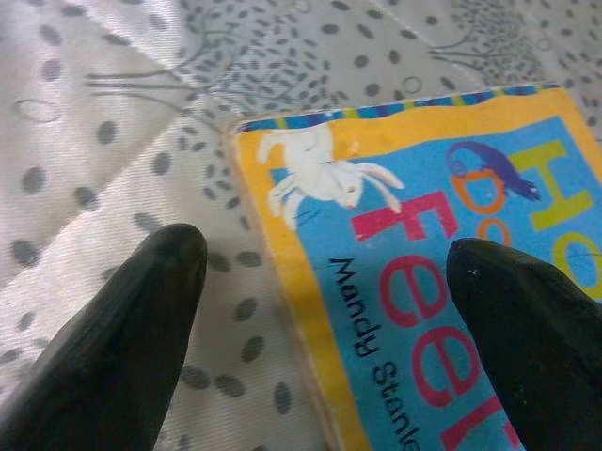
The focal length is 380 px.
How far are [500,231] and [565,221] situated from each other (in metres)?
0.035

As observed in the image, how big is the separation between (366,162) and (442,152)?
0.111 ft

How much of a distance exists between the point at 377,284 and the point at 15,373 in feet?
0.311

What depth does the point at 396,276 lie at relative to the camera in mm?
119

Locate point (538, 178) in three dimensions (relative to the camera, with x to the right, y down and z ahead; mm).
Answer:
(96, -19, 155)

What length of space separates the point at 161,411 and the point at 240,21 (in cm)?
13.2

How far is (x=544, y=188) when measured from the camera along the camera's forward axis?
154mm

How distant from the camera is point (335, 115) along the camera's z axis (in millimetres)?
137

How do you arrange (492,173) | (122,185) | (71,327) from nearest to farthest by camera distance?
(71,327)
(122,185)
(492,173)

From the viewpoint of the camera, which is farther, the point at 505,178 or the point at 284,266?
the point at 505,178

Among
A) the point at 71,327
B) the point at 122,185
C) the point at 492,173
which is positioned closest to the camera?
the point at 71,327

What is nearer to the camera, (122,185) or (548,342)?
(548,342)

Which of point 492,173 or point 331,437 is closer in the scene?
point 331,437

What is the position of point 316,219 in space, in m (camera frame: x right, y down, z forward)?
(0.003, -0.001, 0.117)

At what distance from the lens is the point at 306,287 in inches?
4.34

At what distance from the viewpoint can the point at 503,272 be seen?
77 mm

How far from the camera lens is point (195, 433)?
9.3 cm

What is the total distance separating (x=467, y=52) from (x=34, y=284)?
19.3cm

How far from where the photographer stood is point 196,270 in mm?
91

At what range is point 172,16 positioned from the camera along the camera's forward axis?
134 mm

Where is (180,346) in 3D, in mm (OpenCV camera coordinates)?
(-27, 27, 82)

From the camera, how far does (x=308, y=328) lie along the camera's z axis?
4.20 inches

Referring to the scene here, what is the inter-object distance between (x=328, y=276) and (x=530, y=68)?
0.162m
